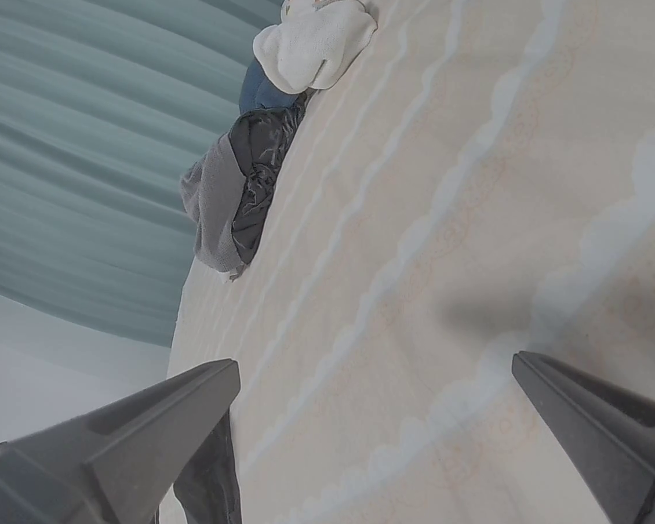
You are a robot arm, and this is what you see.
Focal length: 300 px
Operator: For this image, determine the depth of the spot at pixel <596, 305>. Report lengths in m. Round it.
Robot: 0.07 m, roughly.
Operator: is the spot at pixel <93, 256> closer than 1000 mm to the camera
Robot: No.
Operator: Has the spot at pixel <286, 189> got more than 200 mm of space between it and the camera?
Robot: Yes.
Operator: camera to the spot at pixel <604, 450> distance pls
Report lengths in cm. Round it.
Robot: 4 cm, roughly.
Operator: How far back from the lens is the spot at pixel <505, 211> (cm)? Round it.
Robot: I'd estimate 11 cm.
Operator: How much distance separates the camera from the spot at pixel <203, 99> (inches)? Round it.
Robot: Somewhere near 55 in.
